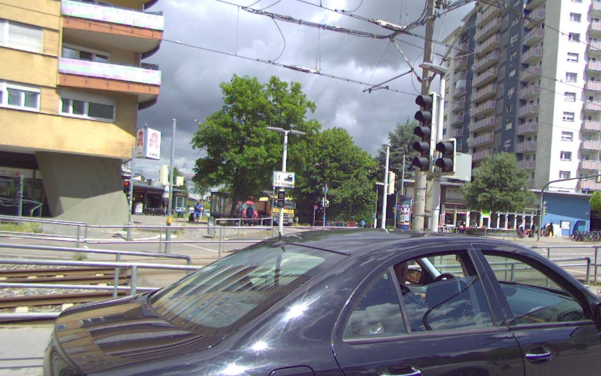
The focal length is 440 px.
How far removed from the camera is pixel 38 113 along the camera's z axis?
74.9 feet

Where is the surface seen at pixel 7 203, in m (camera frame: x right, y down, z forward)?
(-16.36, 0.88, 25.63)

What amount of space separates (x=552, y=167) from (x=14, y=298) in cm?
6938

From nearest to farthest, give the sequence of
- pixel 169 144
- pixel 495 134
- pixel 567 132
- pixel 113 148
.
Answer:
pixel 169 144 → pixel 113 148 → pixel 567 132 → pixel 495 134

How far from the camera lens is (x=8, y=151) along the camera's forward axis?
84.9 feet

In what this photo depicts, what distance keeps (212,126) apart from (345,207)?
32928mm

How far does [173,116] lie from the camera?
584 inches

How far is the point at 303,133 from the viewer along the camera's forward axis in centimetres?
3297

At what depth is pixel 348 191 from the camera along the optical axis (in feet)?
197

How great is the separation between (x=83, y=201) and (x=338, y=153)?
43047 millimetres

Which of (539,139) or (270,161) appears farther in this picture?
(539,139)

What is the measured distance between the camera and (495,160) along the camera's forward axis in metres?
48.9

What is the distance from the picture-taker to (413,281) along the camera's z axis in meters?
3.93

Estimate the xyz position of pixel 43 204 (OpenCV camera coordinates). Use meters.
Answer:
(-14.92, 0.99, 26.50)

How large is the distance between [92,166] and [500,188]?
3993 centimetres

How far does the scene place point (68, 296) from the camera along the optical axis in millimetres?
7740

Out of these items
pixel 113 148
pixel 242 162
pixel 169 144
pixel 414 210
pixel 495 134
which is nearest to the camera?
pixel 414 210

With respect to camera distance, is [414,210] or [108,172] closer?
[414,210]

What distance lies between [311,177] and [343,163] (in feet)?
21.7

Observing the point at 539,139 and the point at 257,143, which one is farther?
the point at 539,139

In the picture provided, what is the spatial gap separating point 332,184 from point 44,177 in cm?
4502

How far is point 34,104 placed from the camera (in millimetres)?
22858

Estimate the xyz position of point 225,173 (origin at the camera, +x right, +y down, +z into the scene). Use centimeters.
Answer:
(-509, -94, 3045)
